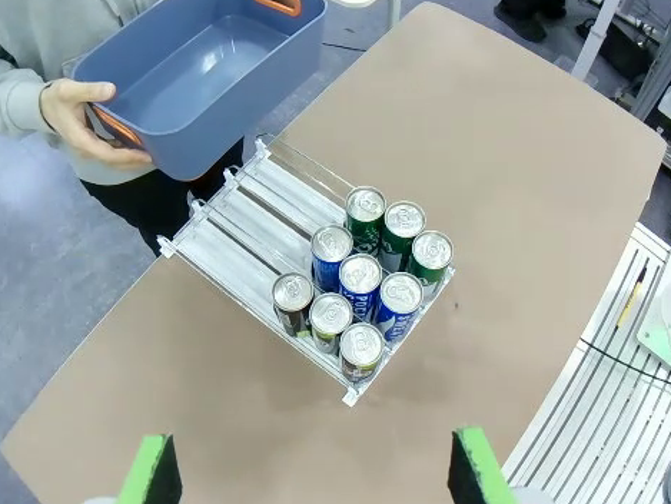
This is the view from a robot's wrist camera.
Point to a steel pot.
This photo doesn't show any steel pot.
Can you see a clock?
No.
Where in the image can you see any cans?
(359, 291)
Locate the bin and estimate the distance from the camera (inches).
(199, 68), 25.7 inches
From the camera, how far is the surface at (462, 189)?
32.3 inches.
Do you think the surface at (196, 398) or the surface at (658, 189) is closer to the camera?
The surface at (196, 398).
